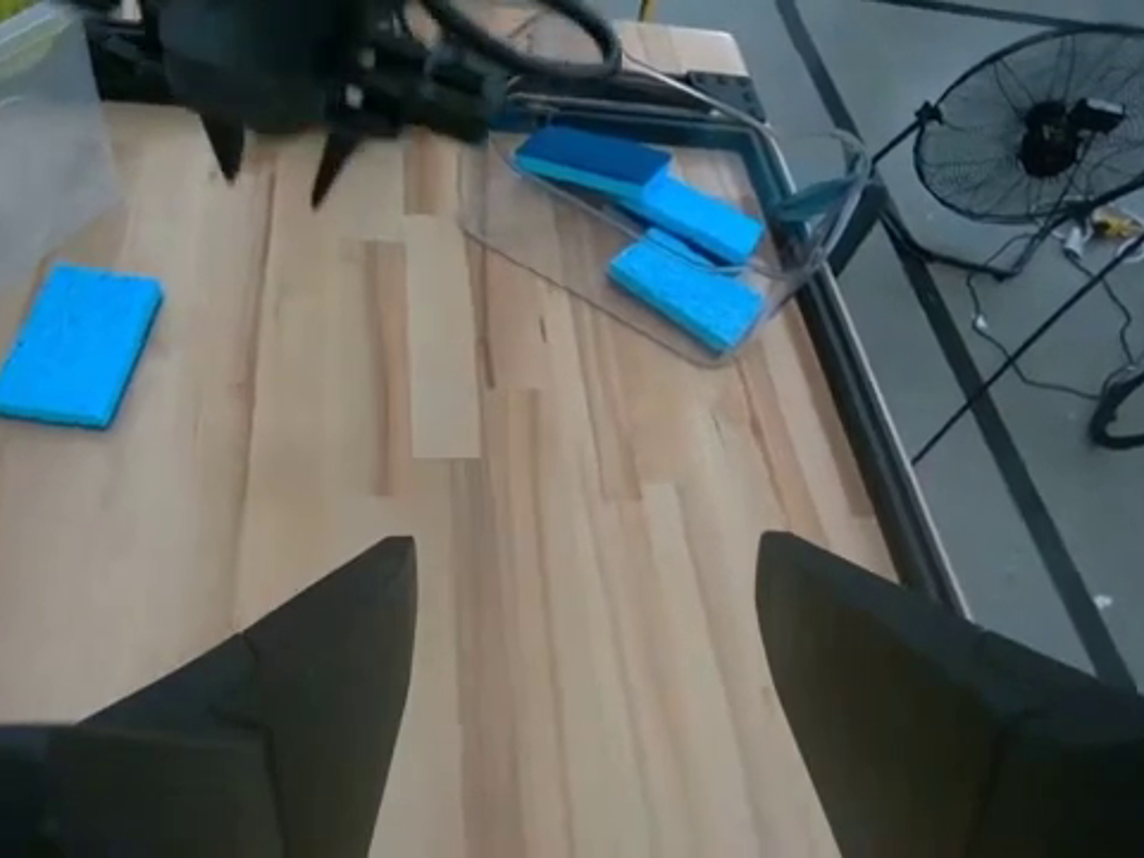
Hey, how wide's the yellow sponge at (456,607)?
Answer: not in the image
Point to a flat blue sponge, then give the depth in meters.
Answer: (77,346), 0.442 m
